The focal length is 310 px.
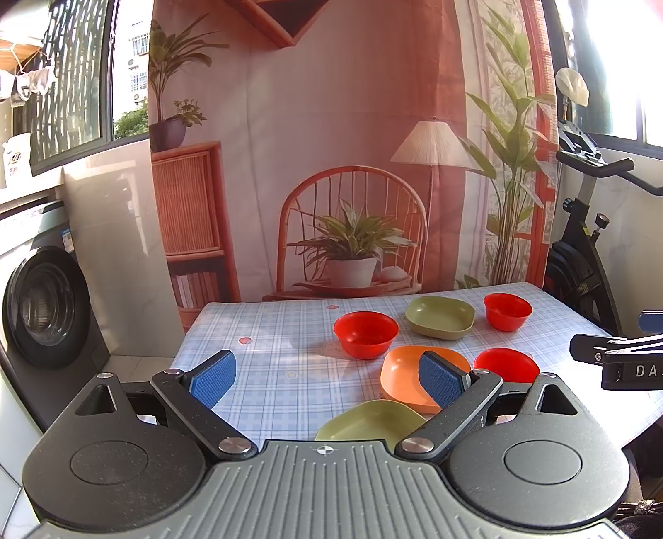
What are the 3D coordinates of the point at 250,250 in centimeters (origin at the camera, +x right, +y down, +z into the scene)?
(-19.0, -7.4, 76.6)

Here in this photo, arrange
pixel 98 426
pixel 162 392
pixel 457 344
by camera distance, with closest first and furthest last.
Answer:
pixel 98 426
pixel 162 392
pixel 457 344

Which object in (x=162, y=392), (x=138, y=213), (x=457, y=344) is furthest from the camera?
(x=138, y=213)

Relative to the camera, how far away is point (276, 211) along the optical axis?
2.398ft

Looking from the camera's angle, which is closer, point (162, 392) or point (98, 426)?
point (98, 426)

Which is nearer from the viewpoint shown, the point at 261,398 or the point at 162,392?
the point at 162,392

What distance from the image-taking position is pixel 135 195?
0.98m

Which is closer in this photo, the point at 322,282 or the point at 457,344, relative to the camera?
the point at 457,344

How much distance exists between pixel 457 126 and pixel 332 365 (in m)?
0.64

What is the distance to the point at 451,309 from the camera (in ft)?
2.06

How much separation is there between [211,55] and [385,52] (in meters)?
0.41

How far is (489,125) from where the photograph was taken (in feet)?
2.21

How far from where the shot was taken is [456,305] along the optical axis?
24.58 inches

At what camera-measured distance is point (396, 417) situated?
372 mm

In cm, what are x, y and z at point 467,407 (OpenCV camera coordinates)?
(3.8, 3.4, 7.2)

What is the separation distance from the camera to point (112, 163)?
91.5 centimetres

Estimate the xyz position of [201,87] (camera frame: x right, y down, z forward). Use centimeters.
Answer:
(-29.1, -44.7, 58.3)

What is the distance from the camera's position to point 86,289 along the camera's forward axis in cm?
101.7

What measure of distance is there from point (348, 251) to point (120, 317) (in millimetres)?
1093

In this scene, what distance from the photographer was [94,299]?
44.64 inches

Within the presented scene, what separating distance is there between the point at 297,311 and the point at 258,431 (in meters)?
0.34

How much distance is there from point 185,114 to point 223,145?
12.9cm

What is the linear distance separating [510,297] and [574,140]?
2.133 ft
